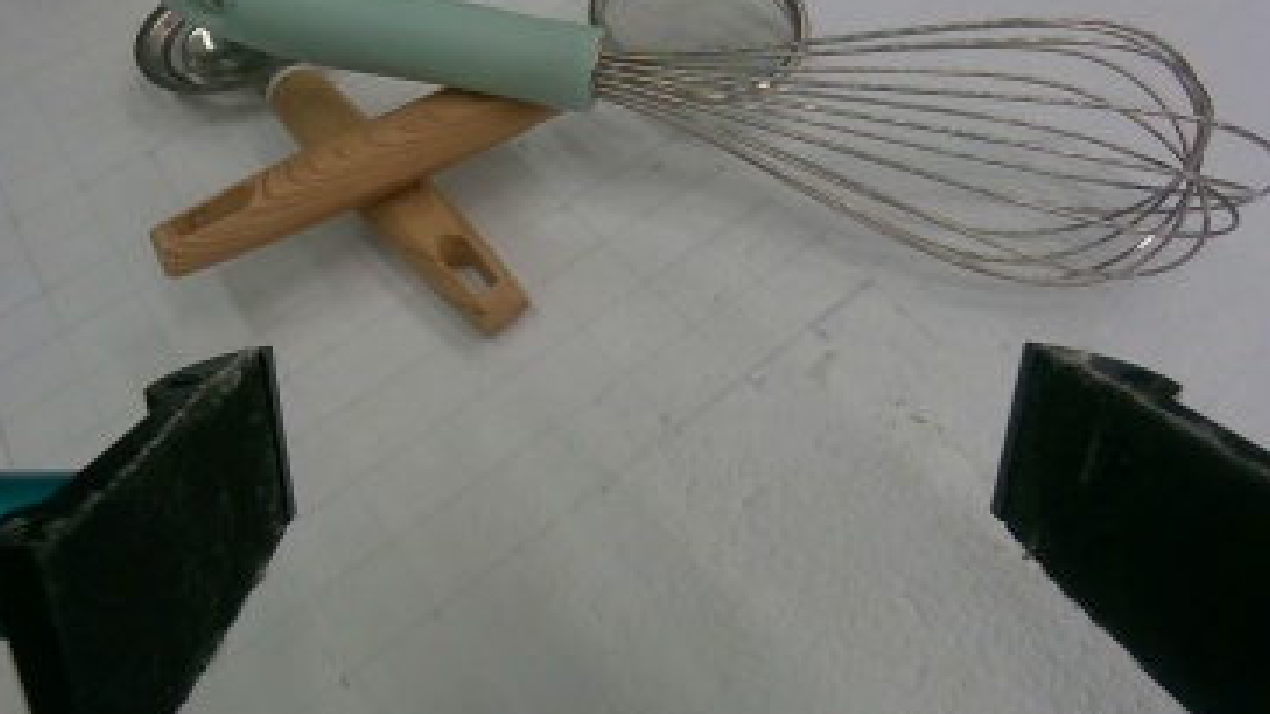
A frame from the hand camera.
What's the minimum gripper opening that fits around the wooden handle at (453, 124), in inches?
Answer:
0.7in
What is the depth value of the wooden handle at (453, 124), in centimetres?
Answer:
20.6cm
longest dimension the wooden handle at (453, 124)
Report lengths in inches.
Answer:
3.9in
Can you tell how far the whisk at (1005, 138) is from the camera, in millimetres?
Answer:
228mm
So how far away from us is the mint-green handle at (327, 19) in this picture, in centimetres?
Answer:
19.9cm
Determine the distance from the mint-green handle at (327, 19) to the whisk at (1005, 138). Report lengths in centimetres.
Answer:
19.9cm
